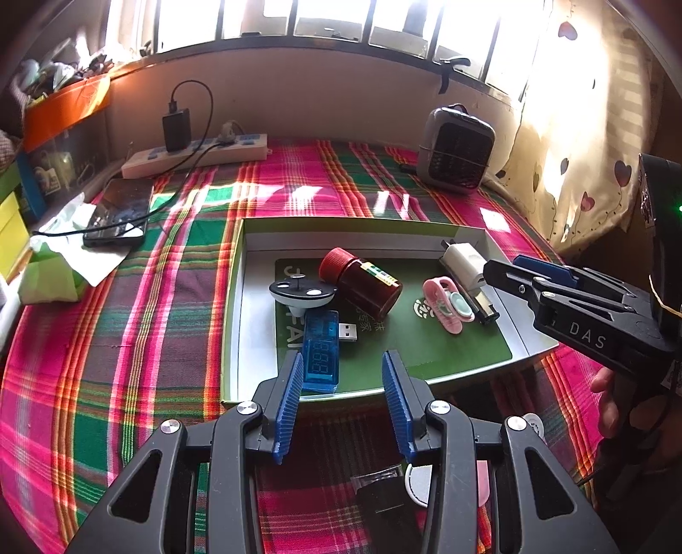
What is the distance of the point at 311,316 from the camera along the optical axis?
0.167 metres

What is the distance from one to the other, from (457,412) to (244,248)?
0.627ft

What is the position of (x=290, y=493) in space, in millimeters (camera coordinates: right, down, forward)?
(-27, 110, 108)

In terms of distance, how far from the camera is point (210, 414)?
129 millimetres

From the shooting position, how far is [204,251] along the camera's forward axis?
215 millimetres

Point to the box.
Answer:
(239, 298)

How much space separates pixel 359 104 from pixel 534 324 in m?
0.506

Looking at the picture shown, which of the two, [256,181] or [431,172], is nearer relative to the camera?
[256,181]

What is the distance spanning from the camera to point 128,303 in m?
0.167

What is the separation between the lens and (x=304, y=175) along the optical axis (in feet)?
1.114

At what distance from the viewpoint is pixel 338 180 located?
0.345 m

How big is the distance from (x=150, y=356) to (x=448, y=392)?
206 mm

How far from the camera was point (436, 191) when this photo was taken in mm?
377

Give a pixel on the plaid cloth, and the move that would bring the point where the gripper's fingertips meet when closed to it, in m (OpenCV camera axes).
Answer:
[128,341], offset (-0.157, 0.004, 0.015)

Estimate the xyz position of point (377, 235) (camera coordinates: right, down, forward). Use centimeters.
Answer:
(3.3, -4.9, 23.2)

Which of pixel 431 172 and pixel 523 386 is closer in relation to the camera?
pixel 523 386

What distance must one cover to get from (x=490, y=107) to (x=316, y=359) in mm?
656

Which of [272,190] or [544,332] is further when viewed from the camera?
[272,190]

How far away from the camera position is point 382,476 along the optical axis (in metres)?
0.105
